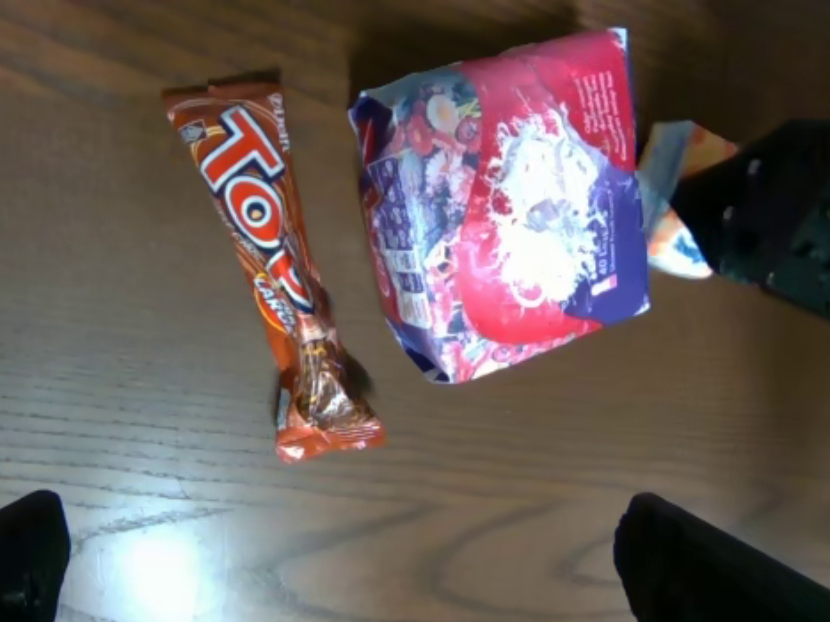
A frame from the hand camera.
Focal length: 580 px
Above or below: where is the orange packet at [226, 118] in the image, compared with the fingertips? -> above
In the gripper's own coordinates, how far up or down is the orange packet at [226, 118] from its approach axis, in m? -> up 0.043
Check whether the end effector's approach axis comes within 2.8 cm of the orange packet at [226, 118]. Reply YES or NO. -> NO
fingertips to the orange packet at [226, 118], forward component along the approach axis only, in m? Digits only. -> 0.176
